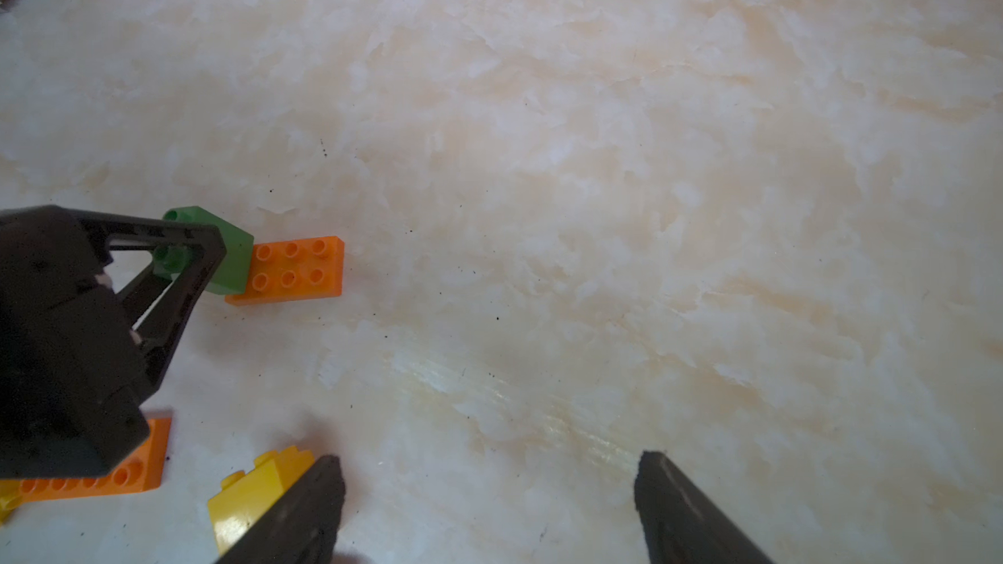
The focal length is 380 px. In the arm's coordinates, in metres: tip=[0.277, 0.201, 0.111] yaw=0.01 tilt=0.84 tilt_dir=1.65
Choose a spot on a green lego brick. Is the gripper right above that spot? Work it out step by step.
Green lego brick: pixel (170, 256)
Spot straight below the gripper: (504, 450)
Offset right in the image ≈ -0.143 m
Offset up in the image ≈ 0.073 m
Image right, in the arm's axes = (cos(yaw), sin(yaw)) = (cos(0.01), sin(0.01)) = (1.000, 0.010)
Image up, in the arm's axes = (-sin(yaw), cos(yaw)) = (-0.010, 1.000)
Move = offset right × image right + offset up × image up = -0.143 × (1.000, 0.010) + 0.073 × (-0.010, 1.000) = (-0.144, 0.072) m
Target = tip + move = (0.277, 0.201) + (-0.144, 0.072) = (0.133, 0.273) m
Distance to move = √((-0.144)² + 0.072²) = 0.161 m
Lined up (within 0.02 m)? 0.161 ≥ 0.02, so no
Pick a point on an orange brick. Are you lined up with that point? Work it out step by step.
Orange brick: pixel (296, 268)
Spot straight below the gripper: (504, 450)
Offset right in the image ≈ -0.115 m
Offset up in the image ≈ 0.086 m
Image right, in the arm's axes = (cos(yaw), sin(yaw)) = (cos(0.01), sin(0.01)) = (1.000, 0.010)
Image up, in the arm's axes = (-sin(yaw), cos(yaw)) = (-0.010, 1.000)
Move = offset right × image right + offset up × image up = -0.115 × (1.000, 0.010) + 0.086 × (-0.010, 1.000) = (-0.116, 0.085) m
Target = tip + move = (0.277, 0.201) + (-0.116, 0.085) = (0.161, 0.286) m
Distance to move = √((-0.116)² + 0.085²) = 0.144 m
Lined up (within 0.02 m)? 0.144 ≥ 0.02, so no
